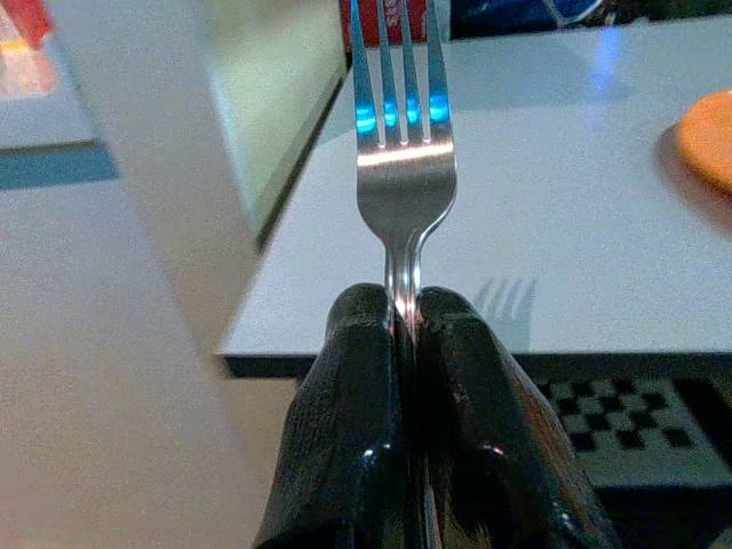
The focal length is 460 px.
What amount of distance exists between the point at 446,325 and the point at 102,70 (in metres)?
0.313

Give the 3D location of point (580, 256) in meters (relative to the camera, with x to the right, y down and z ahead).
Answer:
(0.108, -0.007, 0.236)

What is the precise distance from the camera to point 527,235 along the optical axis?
0.255m

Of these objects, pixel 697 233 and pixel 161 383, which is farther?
pixel 161 383

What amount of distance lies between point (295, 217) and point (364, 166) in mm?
180

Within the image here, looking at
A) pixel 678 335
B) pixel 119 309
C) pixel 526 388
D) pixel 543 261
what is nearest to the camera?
pixel 526 388

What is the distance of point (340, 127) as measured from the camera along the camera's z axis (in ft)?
1.399

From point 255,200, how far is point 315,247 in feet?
0.386

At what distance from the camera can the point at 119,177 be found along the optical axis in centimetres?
34.8

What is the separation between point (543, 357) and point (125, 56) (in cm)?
29.4

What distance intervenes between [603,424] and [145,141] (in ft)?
2.143

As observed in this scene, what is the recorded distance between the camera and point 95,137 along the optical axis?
32.2 cm

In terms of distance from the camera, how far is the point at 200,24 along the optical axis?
277mm

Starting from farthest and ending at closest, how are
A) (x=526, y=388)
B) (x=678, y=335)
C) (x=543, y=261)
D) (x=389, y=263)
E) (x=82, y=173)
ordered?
1. (x=82, y=173)
2. (x=543, y=261)
3. (x=678, y=335)
4. (x=389, y=263)
5. (x=526, y=388)

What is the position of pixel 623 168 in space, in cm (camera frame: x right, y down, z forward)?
(16.9, -6.7, 30.6)

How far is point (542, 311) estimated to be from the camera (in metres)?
0.207

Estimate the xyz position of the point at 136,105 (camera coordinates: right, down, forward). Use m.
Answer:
(-0.152, -0.108, 0.303)

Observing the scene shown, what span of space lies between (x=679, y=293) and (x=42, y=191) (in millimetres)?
433

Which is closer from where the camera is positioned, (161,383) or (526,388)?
(526,388)

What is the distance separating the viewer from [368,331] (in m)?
0.073

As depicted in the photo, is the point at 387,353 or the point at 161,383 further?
the point at 161,383

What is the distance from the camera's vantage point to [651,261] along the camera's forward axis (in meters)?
0.227

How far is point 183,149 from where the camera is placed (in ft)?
1.045
